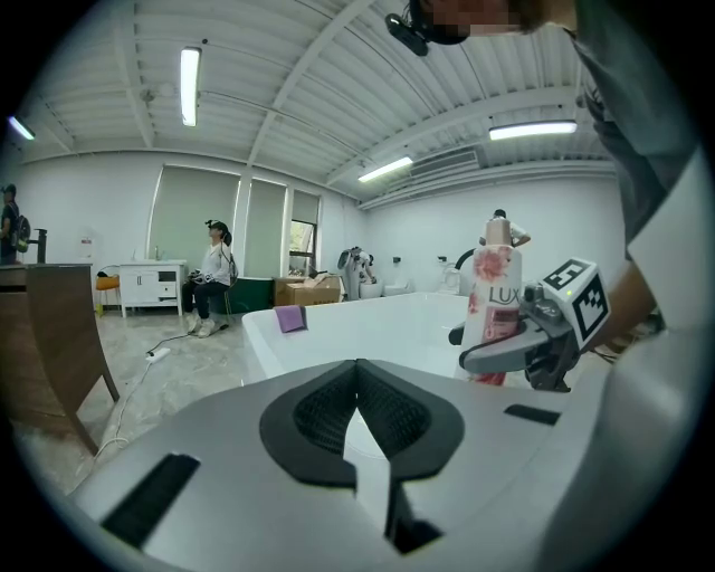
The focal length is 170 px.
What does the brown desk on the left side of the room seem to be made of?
Wood or wood-look board
Which sits closer to the camera, the spot at pixel [382, 161] or the spot at pixel [396, 177], in this frame?
spot at pixel [382, 161]
What's nearer the camera in this picture, the spot at pixel [429, 247] or the spot at pixel [382, 317]?
spot at pixel [382, 317]
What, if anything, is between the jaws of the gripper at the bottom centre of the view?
Nothing is held between those jaws.
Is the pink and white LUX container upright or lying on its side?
It is upright.
Check whether the distance from the camera to the spot at pixel [371, 127] is below 1 m.
No
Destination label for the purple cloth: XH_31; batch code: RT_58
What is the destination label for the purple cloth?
XH_31
How much farther from the viewer is the tub at [368, 325] than the bottle at [492, 296] (m)? Roughly is fine.
0.8
